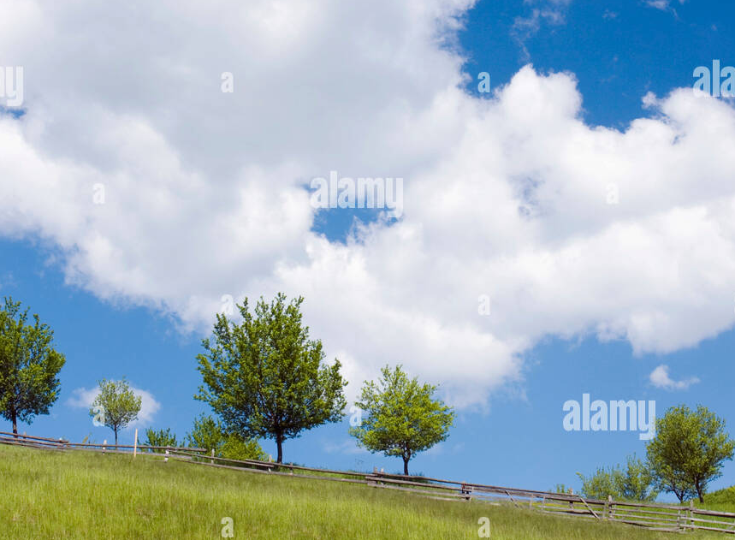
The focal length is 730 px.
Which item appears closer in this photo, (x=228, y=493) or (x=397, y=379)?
(x=228, y=493)

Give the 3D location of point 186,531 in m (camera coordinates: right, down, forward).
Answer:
(-5.45, 7.88, 22.27)

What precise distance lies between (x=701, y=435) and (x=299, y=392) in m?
34.5

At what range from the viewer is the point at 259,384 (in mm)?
49957

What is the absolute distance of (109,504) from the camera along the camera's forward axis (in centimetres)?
2412

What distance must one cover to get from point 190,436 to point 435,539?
1587 inches

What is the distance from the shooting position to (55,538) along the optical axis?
20.6 meters

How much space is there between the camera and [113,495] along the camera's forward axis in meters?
25.2

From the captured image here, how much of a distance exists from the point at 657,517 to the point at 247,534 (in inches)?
986

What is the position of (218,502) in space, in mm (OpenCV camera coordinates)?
(-5229, 8144, 25849)

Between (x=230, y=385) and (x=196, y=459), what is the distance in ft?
23.9

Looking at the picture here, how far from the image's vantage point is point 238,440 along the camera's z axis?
50.0 m

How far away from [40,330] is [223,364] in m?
18.1

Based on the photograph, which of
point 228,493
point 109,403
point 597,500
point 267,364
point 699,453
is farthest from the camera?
point 109,403

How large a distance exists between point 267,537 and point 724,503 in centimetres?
5099

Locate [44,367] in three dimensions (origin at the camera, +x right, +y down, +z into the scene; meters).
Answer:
(-25.90, 7.83, 58.47)

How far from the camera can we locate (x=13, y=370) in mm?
56785

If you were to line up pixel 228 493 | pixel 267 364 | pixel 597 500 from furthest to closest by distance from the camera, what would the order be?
pixel 267 364
pixel 597 500
pixel 228 493

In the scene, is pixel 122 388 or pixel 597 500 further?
pixel 122 388

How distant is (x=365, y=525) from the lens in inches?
982

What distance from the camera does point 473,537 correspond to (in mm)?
24575

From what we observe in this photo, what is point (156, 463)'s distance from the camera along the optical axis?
41.0 meters

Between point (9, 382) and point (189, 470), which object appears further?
point (9, 382)
